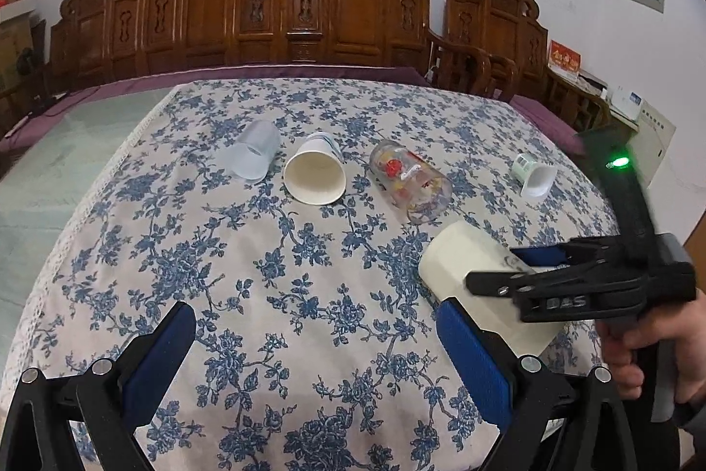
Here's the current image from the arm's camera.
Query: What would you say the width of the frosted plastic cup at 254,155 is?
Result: 55 mm
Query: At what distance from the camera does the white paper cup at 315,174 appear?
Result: 337 mm
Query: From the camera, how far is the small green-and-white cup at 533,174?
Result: 376 mm
